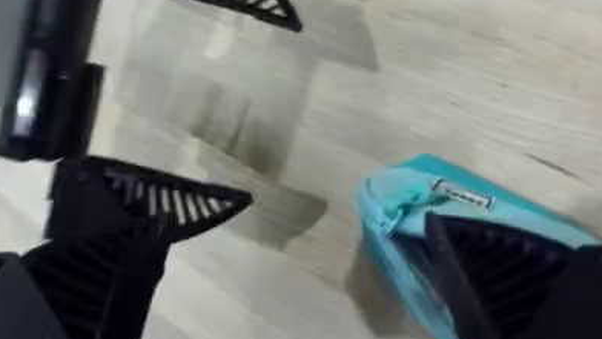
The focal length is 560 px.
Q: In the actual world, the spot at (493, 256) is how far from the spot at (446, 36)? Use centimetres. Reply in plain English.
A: Going straight from the spot at (493, 256) to the spot at (446, 36) covers 25.7cm.
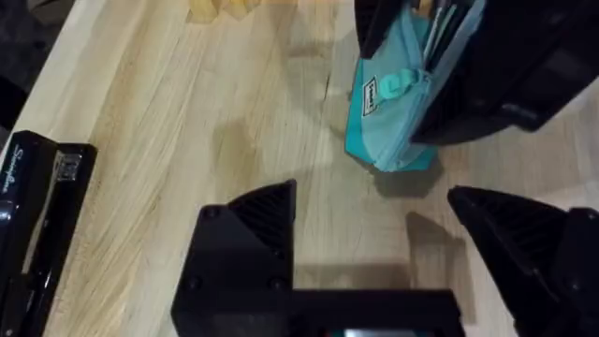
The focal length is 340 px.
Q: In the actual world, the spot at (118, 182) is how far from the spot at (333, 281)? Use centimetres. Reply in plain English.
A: Going straight from the spot at (118, 182) to the spot at (333, 281) covers 22.0cm.
